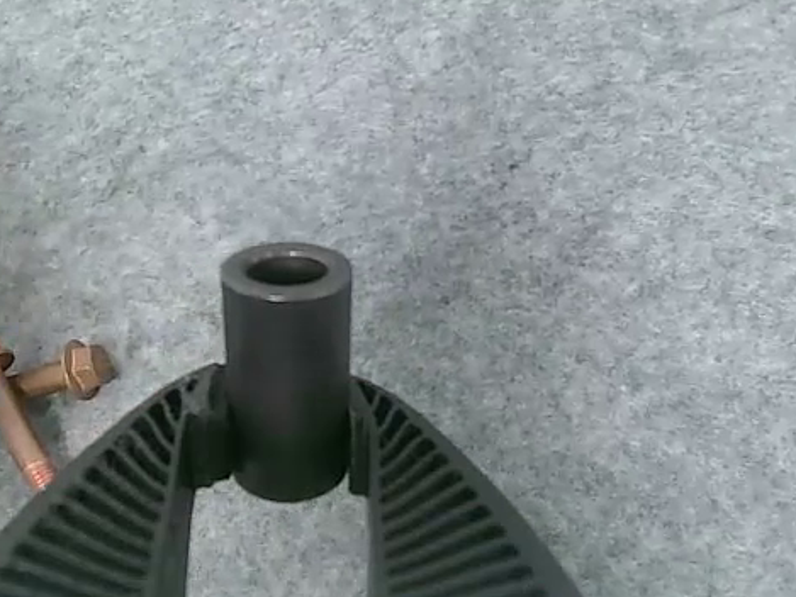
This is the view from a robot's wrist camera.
Q: Do you know how wide the dark cylindrical sleeve is (inches)? Digits only.
A: 0.8
Q: What distance separates the dark cylindrical sleeve from the camera (inches)? Digits only.
A: 4.4
Q: Whats the length of the dark cylindrical sleeve
Answer in inches. Digits only.
A: 1.6
